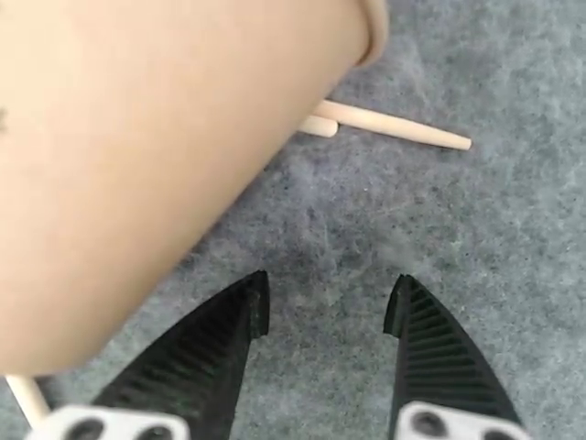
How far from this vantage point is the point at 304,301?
0.138 meters

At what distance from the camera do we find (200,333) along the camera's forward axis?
0.097m

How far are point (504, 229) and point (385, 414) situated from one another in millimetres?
77

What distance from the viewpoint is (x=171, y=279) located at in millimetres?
132

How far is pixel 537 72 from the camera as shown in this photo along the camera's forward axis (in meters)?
0.139

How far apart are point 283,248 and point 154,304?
44mm

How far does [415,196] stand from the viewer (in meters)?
0.139

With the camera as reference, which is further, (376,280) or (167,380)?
(376,280)

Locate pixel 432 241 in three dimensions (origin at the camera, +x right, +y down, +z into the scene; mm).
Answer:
(49, 9, 142)

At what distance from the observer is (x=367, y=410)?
0.146 m

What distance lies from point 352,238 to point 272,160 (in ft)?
0.121

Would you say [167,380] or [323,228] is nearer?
[167,380]

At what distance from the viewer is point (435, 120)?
0.451 ft

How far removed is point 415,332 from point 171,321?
7.5cm

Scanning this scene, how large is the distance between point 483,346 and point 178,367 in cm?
11.3

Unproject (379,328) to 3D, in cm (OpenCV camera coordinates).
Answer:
(3.1, 3.9, 14.3)

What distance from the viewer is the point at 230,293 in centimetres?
11.4

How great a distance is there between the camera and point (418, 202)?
5.49 inches

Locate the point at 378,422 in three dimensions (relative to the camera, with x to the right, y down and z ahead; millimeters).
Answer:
(31, 72, 146)

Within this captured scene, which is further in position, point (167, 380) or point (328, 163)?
point (328, 163)

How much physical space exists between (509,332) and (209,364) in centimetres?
11.5
